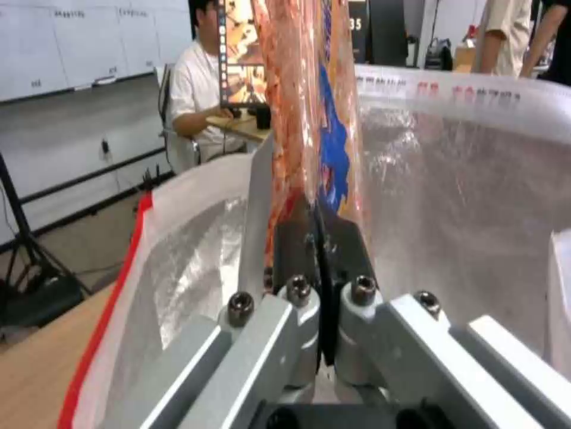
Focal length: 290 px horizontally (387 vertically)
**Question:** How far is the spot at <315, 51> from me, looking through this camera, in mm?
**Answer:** 154

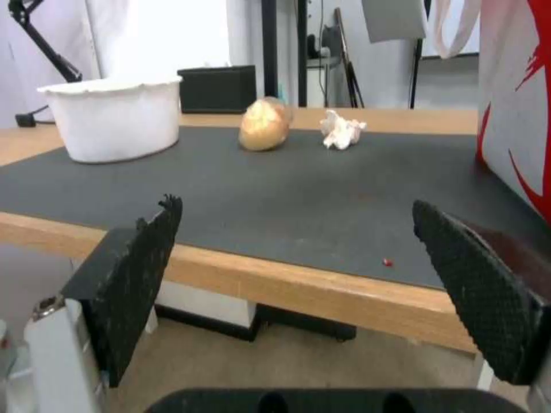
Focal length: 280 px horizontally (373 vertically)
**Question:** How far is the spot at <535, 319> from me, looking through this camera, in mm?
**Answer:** 68

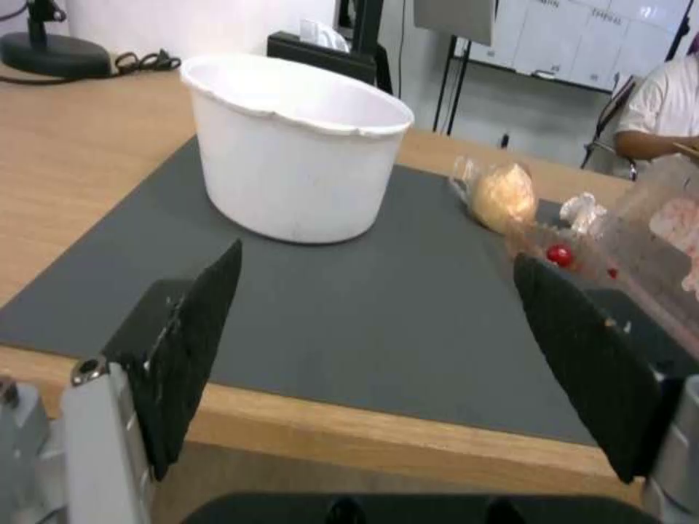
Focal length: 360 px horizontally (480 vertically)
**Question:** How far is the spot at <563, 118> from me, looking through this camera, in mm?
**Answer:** 2989

